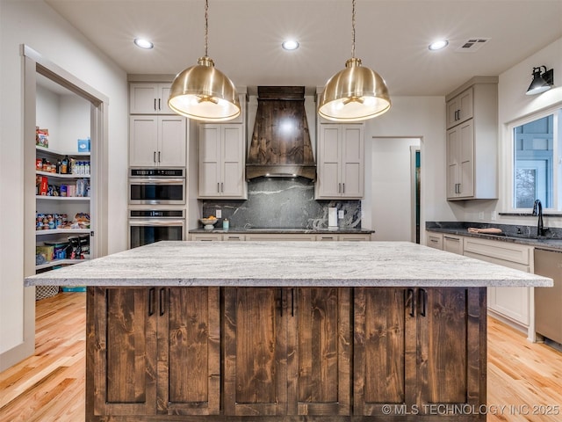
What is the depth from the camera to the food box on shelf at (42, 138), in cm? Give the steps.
Edges: (42, 128), (42, 146)
Real span parallel to the image plane ≈ 24.6 cm
Span in pixels = 146 - 128 = 18 px
Focal length ≈ 300 px
Distance from the camera = focal length · real span / span in pixels = 300 · 24.6 / 18 = 410.0 cm
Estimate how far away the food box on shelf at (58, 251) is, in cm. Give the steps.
Edges: (44, 246), (69, 246)
Real span parallel to the image plane ≈ 35.2 cm
Span in pixels = 69 - 44 = 25 px
Distance from the camera = focal length · real span / span in pixels = 300 · 35.2 / 25 = 422.4 cm
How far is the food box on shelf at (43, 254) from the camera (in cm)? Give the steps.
Edges: (43, 244), (43, 263)
Real span parallel to the image plane ≈ 25.9 cm
Span in pixels = 263 - 244 = 19 px
Distance from the camera = focal length · real span / span in pixels = 300 · 25.9 / 19 = 408.9 cm
